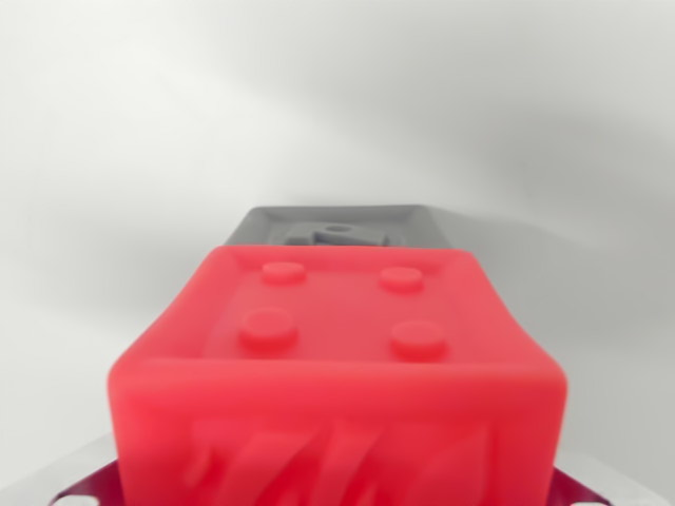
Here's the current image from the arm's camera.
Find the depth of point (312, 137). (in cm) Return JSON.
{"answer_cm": 15.9}
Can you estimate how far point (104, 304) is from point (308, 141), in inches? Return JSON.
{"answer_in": 3.4}
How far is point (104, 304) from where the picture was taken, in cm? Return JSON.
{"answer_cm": 17.6}
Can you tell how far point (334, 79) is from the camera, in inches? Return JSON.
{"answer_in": 6.1}
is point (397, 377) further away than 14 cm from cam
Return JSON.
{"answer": false}
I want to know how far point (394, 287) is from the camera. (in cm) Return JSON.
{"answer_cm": 8.8}
